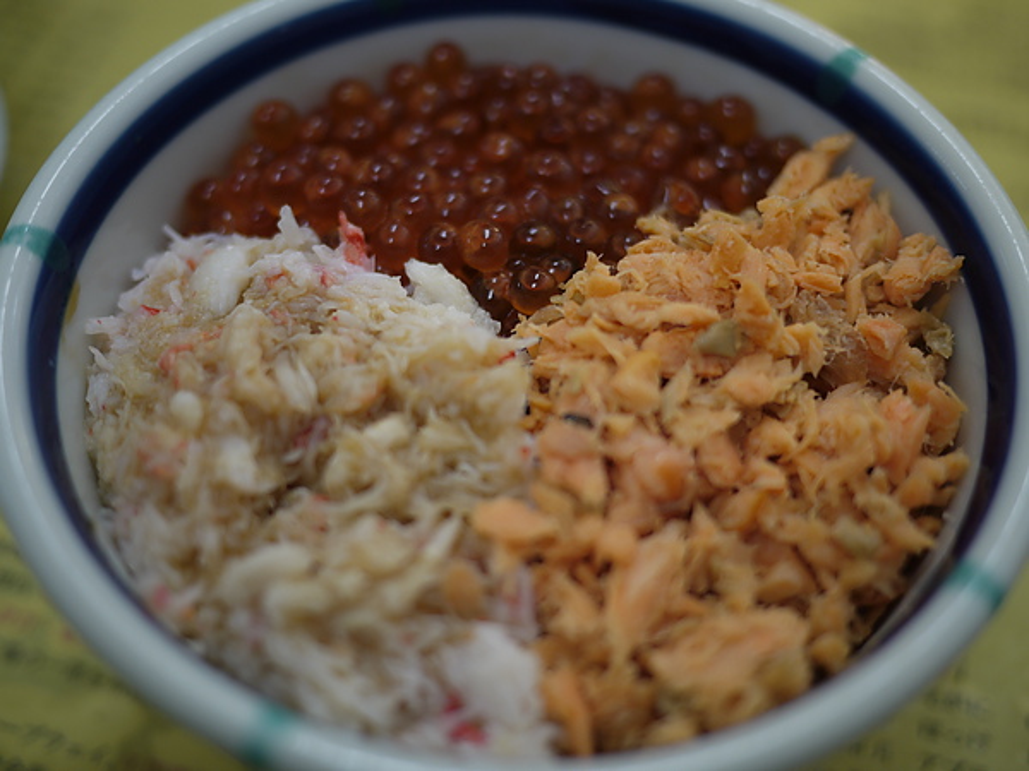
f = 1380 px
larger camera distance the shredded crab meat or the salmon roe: The salmon roe.
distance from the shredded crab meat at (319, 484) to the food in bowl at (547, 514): 3 centimeters.
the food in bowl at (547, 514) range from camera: 17 centimeters.
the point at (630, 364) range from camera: 18 centimeters.
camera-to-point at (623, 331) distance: 19 centimeters.
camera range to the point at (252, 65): 22 centimeters.
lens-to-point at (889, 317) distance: 19 centimeters.
